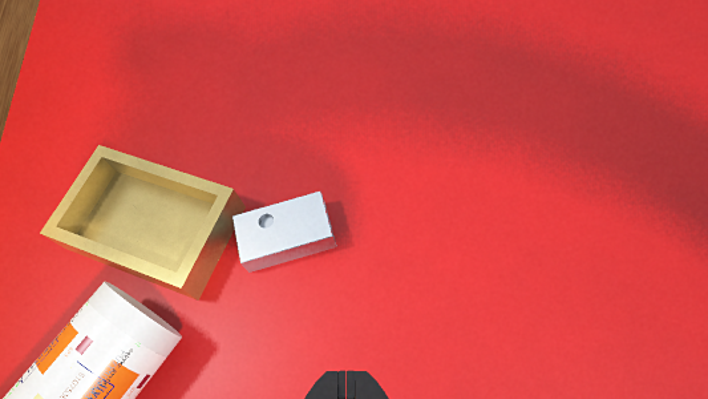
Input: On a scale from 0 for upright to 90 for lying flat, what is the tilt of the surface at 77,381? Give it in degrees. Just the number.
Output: 67
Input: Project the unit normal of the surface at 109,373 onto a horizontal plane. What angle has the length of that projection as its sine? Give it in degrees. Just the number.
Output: 44
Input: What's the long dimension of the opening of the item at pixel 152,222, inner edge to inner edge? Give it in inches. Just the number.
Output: 4
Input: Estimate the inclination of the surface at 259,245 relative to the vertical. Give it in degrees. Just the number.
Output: 90
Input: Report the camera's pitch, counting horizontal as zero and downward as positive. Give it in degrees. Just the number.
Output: 64
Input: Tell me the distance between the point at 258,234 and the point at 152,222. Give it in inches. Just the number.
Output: 4
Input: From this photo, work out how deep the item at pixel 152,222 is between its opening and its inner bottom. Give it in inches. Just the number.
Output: 1
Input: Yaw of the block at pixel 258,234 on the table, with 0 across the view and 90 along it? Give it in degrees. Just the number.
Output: 15
